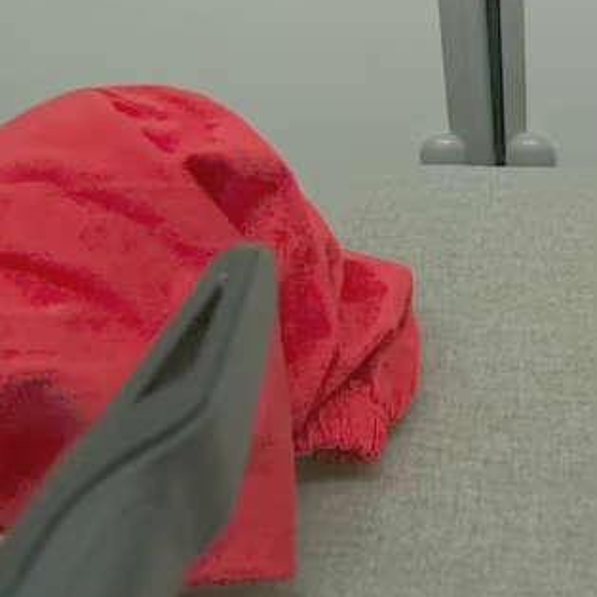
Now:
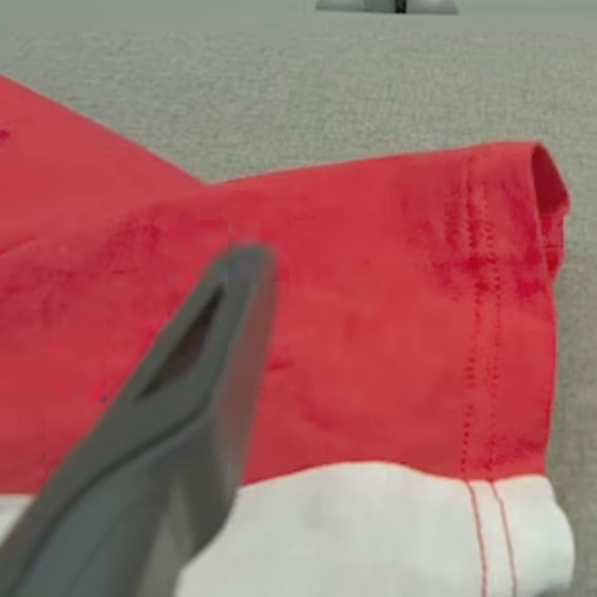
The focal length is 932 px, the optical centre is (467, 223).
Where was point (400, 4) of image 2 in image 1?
[500, 149]
